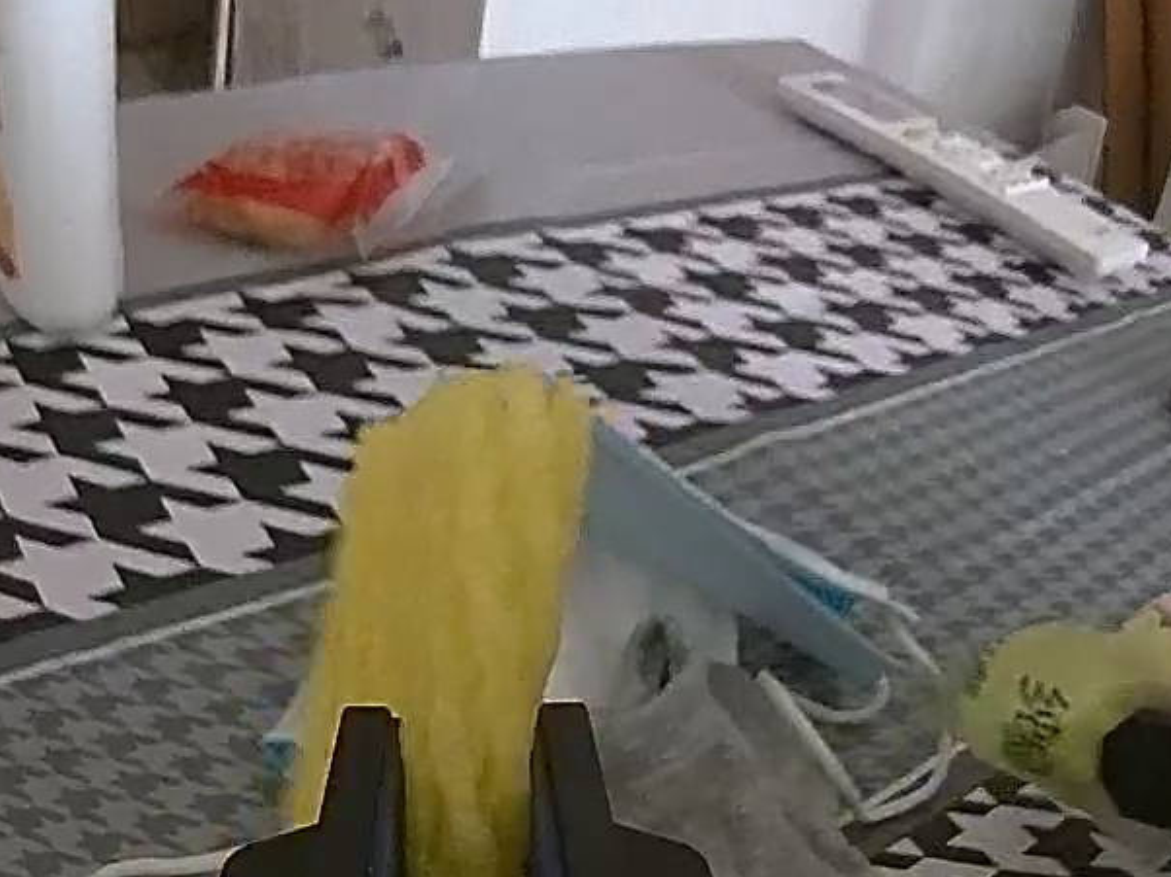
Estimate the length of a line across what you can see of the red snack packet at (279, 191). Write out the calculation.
Physical size ≈ 7.8 cm
Edges: (176, 191), (413, 191)
Size in pixels = 413 − 176 = 237 px
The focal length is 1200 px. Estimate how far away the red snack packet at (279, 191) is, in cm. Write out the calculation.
Distance from the camera = focal length × physical size / size in pixels = 1200 × 7.8 / 237 = 39.5 cm
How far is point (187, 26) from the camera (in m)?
2.737
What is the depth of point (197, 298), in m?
0.355
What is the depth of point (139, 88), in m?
2.503
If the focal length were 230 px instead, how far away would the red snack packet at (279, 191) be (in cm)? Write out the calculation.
Distance from the camera = focal length × physical size / size in pixels = 230 × 7.8 / 237 = 7.6 cm
